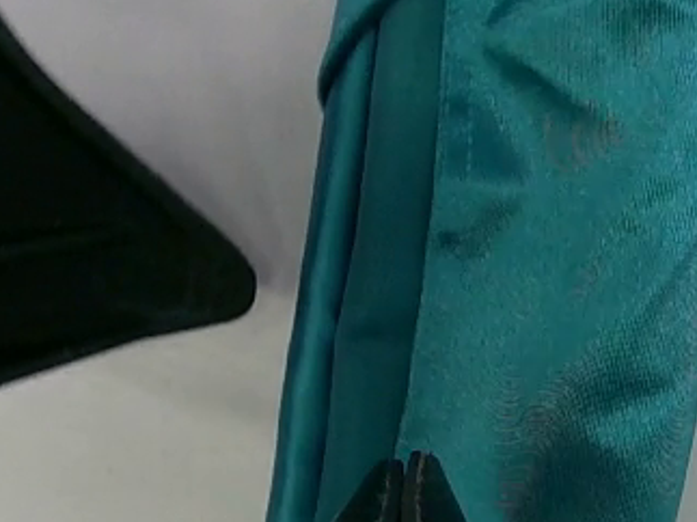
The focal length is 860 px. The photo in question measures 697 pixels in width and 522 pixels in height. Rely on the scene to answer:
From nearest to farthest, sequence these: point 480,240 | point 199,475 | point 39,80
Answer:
point 39,80 → point 480,240 → point 199,475

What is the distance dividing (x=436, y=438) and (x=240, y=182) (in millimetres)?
79

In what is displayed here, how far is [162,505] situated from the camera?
0.732 feet

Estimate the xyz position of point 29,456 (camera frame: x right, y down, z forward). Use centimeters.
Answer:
(-8.8, 5.4, 24.0)

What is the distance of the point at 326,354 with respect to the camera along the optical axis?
0.193 m

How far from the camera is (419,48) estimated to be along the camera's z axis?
0.600 ft

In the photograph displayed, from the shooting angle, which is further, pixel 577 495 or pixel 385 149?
pixel 385 149

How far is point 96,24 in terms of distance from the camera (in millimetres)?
228

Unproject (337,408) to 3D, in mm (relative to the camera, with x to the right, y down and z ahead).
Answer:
(-2, 33, 189)

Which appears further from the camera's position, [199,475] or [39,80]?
[199,475]

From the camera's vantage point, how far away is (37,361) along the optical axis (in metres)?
0.165

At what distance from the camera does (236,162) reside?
21.3 cm

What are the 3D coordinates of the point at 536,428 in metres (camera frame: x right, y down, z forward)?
(0.038, 0.034, 0.168)

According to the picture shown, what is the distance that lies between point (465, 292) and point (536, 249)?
0.057 ft

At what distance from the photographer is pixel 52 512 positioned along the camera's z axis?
0.237 metres

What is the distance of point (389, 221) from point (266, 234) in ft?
0.124

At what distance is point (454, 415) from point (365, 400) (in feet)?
0.068

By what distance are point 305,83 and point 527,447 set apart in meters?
0.098

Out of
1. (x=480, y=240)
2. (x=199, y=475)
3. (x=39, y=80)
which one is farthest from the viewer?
(x=199, y=475)

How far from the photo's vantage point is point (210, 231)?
0.185 meters

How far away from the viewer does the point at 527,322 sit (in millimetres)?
170

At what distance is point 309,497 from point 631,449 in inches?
2.96
